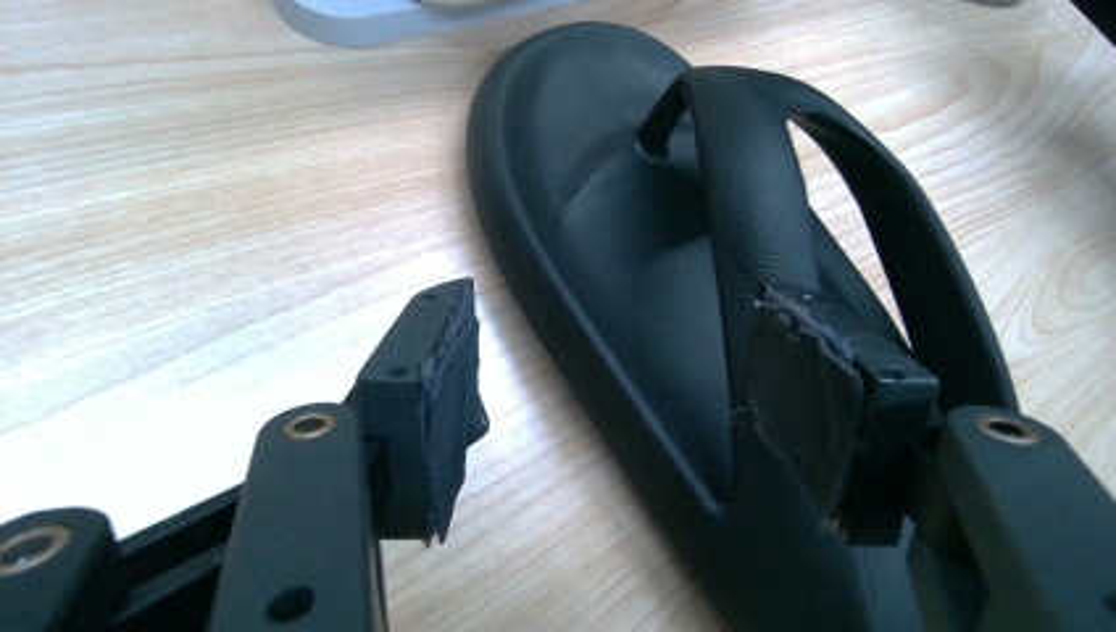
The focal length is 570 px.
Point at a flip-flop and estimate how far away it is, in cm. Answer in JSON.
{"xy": [648, 217], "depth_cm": 18.6}
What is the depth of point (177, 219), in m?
0.15
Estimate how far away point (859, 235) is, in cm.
23.9
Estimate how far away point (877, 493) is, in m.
0.08
